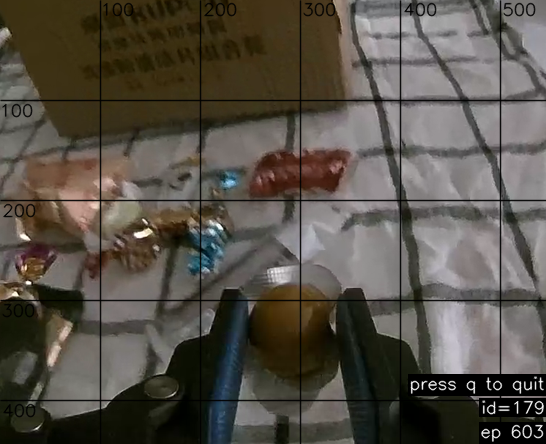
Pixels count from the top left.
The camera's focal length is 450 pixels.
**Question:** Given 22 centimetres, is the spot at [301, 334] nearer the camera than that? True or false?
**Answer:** true

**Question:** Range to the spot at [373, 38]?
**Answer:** Somewhere near 35.2 centimetres.

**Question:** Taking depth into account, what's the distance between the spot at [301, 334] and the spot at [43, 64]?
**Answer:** Approximately 27.6 centimetres.

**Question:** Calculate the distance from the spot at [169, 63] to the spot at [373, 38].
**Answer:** 18.0 centimetres

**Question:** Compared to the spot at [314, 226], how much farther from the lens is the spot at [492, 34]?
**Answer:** Around 11.0 centimetres, I think.

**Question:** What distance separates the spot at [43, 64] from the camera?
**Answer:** I'd say 27.9 centimetres.

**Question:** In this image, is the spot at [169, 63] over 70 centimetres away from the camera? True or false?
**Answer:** false

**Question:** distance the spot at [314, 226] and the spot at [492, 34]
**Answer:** Just about 25.1 centimetres.

